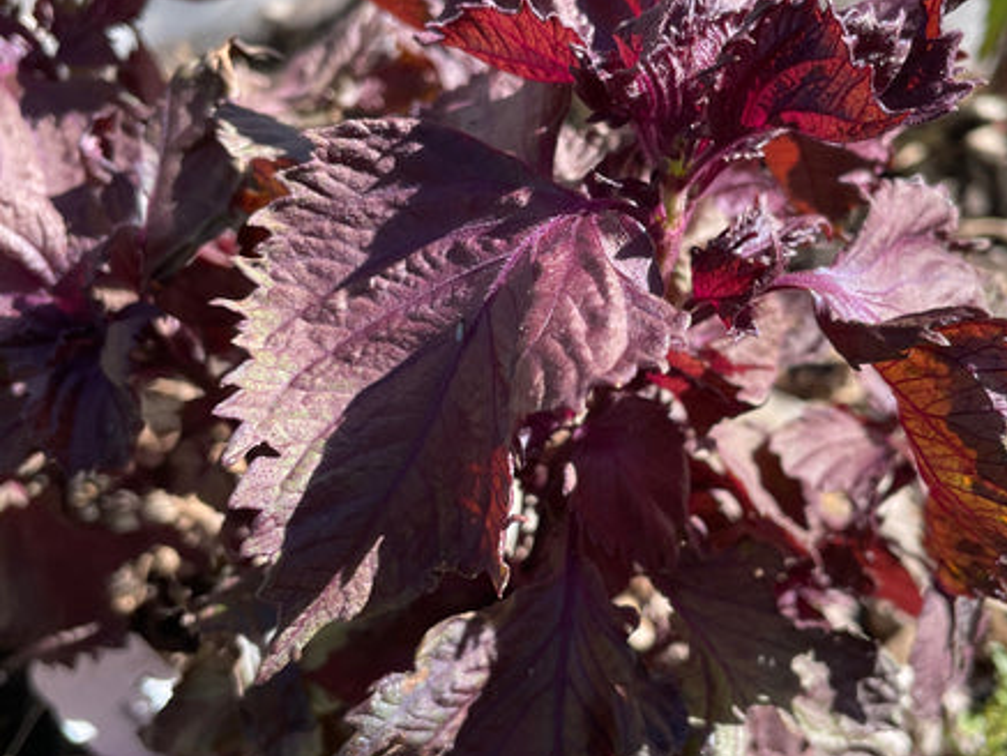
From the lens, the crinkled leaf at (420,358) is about 0.348 metres away.
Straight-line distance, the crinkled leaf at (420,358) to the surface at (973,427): 0.094 metres.
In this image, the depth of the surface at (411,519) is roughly 0.341 metres.
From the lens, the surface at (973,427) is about 0.344 metres away.
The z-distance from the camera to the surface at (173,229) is 0.393 metres.
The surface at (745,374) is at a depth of 0.390 metres.
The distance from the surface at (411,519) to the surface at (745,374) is 0.080 metres.
